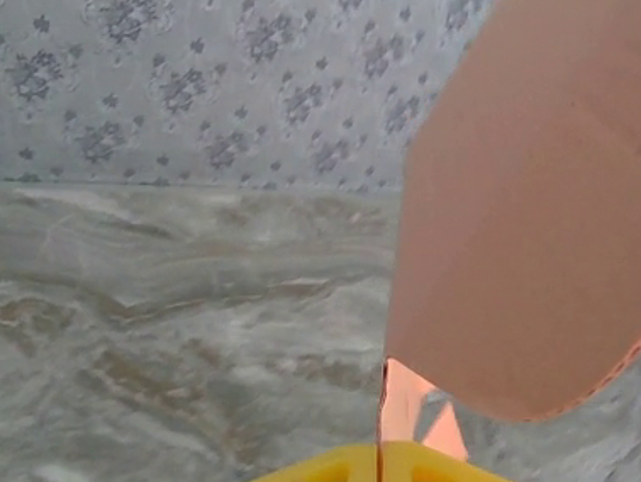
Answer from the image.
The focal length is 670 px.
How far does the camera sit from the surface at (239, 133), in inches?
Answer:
25.2 inches
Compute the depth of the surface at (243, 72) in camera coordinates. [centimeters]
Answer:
58.6 centimeters
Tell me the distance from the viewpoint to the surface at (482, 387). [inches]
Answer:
3.2 inches
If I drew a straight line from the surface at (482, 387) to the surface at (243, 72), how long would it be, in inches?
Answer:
21.2 inches
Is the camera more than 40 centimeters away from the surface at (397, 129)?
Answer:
yes
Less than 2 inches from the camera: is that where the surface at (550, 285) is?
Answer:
no
